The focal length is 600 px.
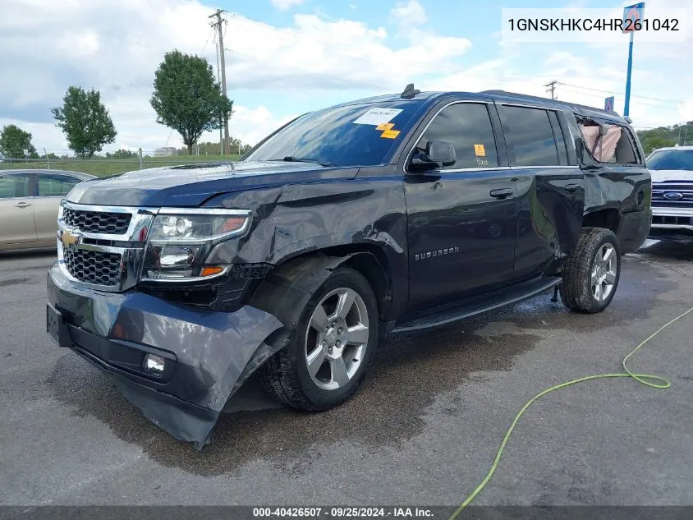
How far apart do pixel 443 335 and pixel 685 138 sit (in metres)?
32.4

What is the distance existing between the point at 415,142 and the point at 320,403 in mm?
1753

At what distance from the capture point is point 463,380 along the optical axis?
13.0 feet

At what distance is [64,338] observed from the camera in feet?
10.5

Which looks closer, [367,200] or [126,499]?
[126,499]

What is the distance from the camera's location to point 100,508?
2.52 metres

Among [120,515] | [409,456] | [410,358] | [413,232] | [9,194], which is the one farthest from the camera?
[9,194]

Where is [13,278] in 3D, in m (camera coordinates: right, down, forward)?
(-4.36, 0.25, 7.85)

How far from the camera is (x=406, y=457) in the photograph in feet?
9.55

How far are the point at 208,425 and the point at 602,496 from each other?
178cm

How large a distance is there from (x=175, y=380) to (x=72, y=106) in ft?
175

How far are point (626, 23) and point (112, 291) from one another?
18887 mm

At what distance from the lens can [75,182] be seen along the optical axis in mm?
10058

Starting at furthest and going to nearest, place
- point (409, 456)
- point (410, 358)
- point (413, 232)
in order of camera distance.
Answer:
1. point (410, 358)
2. point (413, 232)
3. point (409, 456)

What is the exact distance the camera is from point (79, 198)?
3.30 m

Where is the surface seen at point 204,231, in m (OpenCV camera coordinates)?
(-0.67, -0.14, 2.82)

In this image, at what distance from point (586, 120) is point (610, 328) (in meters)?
2.05

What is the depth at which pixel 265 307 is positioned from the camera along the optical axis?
304cm

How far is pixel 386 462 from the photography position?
9.42 ft

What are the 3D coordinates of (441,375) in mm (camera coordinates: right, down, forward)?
(642, 783, 4050)

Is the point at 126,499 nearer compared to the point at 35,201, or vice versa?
the point at 126,499

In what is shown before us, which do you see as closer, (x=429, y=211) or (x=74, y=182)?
(x=429, y=211)

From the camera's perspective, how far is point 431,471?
2.79m
